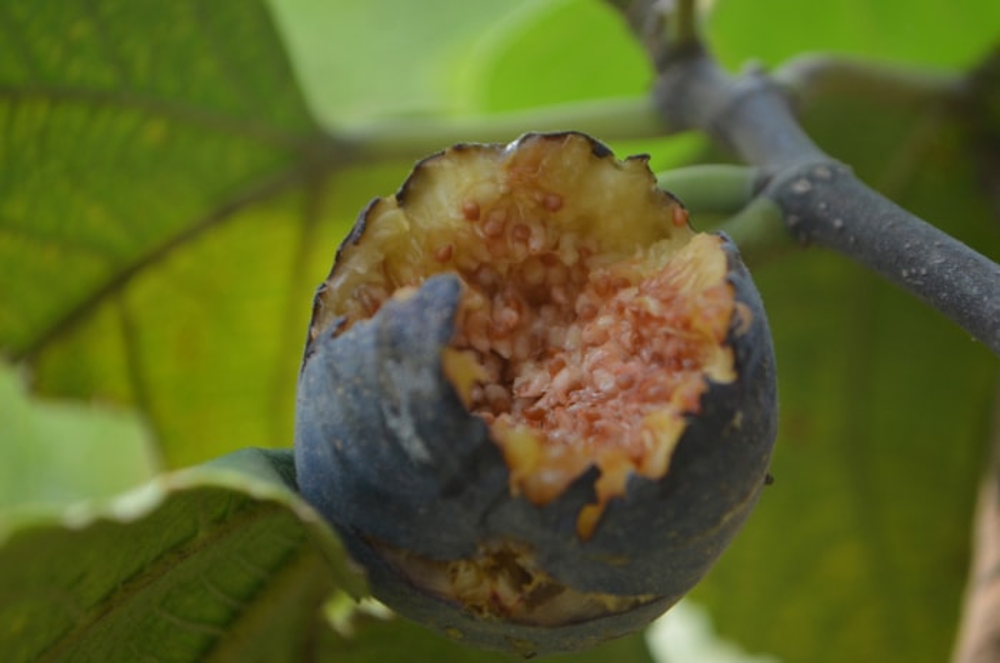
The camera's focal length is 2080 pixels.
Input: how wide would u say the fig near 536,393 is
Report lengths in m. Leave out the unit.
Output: 0.044
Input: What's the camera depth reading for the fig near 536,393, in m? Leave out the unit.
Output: 0.209
